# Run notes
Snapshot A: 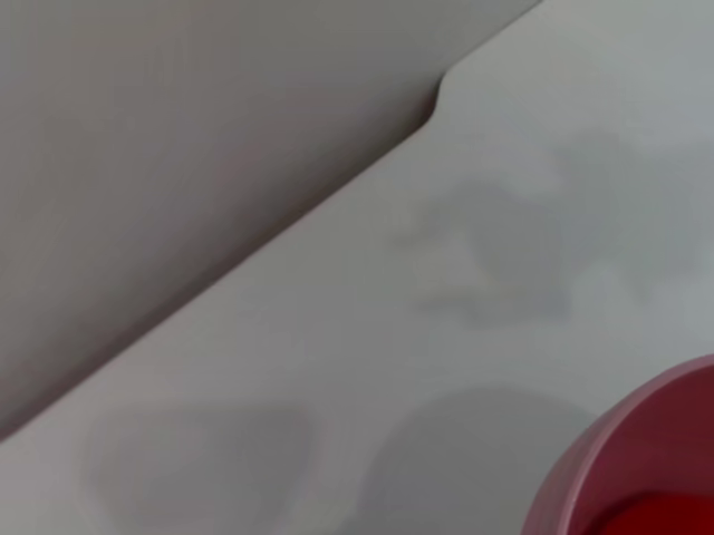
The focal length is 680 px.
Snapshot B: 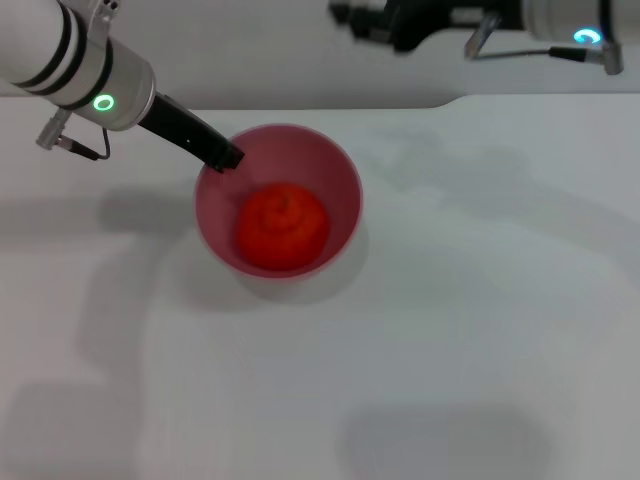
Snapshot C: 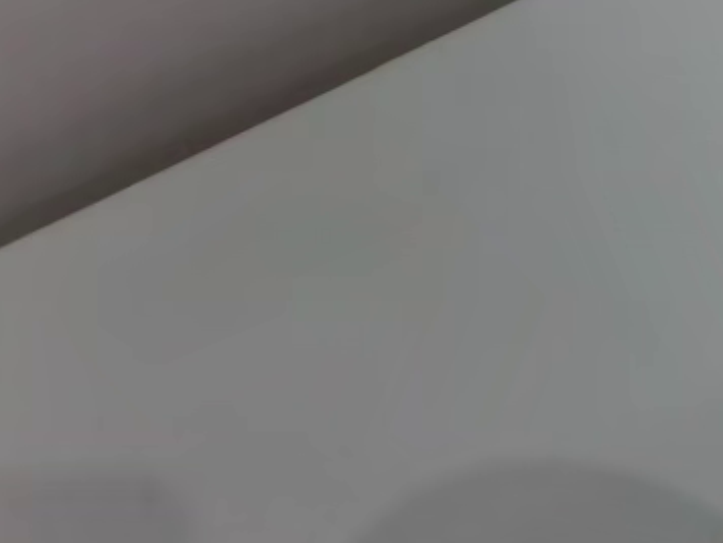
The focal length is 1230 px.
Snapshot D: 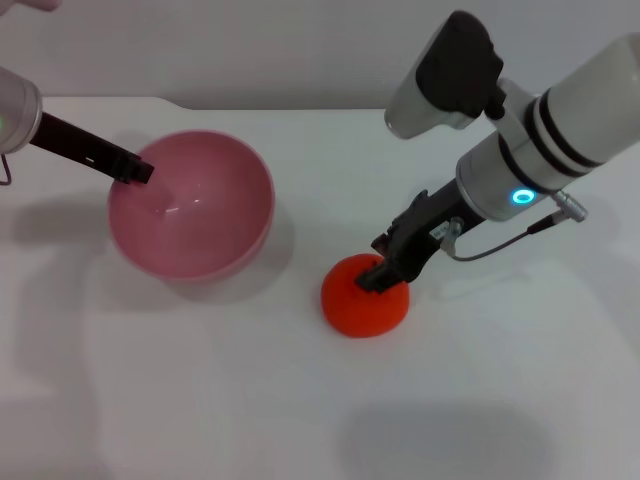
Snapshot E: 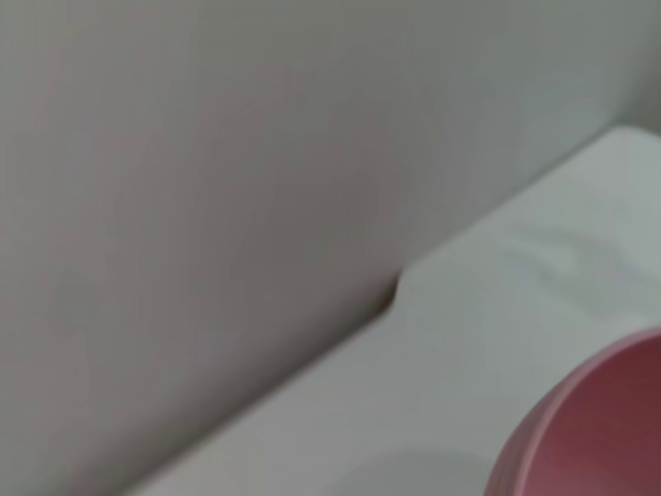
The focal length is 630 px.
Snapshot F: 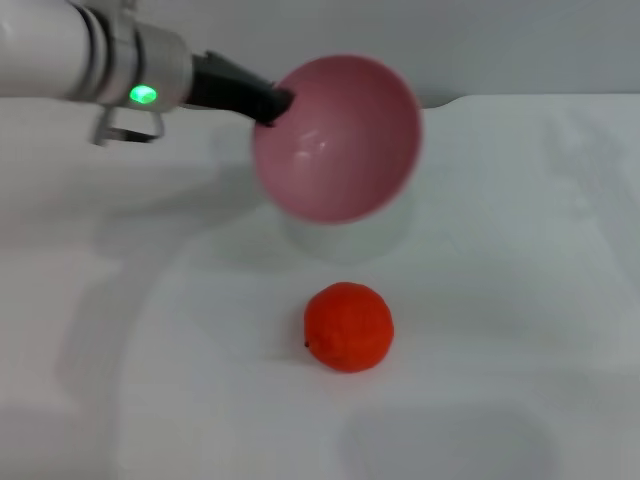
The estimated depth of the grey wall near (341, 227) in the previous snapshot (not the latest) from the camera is 39.5 centimeters.
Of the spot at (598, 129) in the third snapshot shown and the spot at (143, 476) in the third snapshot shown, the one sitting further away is the spot at (598, 129) in the third snapshot shown.
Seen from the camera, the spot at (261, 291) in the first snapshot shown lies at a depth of 36.1 centimeters.
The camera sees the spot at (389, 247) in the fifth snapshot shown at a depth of 45.3 centimeters.
